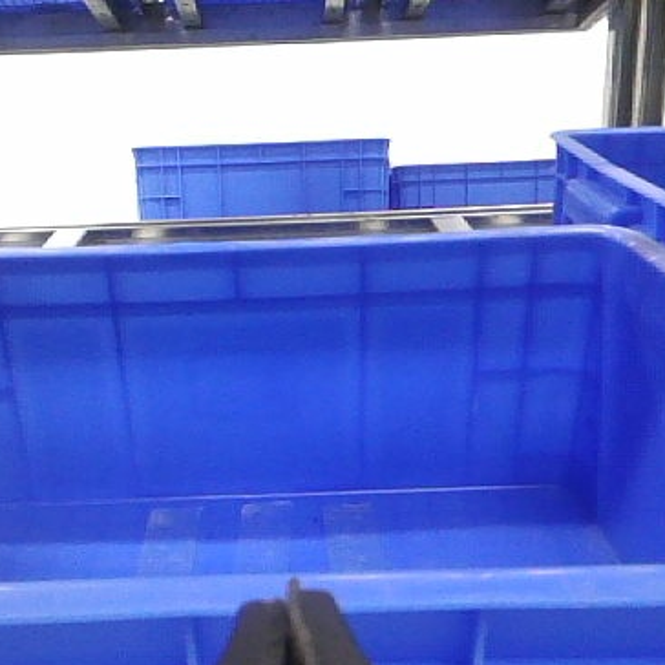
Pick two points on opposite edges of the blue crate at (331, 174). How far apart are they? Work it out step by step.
Real span ≈ 42.5 cm
Edges: (137, 184), (387, 174)
Span in pixels = √((387 - 137)² + (184 - 174)²) = 250 px
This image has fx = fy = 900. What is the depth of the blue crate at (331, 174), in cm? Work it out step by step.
Depth = focal length × real span / span in pixels = 900 × 42.5 / 250 = 153.0 cm
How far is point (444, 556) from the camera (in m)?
0.494
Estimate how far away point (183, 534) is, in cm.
52.6
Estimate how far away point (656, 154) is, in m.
0.795
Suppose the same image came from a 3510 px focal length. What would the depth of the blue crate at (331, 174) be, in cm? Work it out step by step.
Depth = focal length × real span / span in pixels = 3510 × 42.5 / 250 = 596.7 cm
